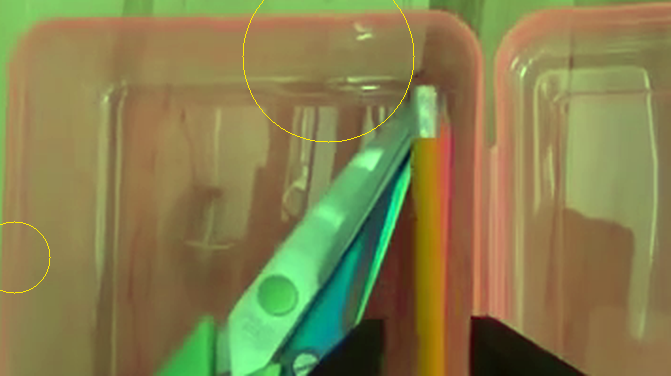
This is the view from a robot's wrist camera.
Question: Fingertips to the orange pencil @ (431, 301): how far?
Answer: approximately 0.05 meters

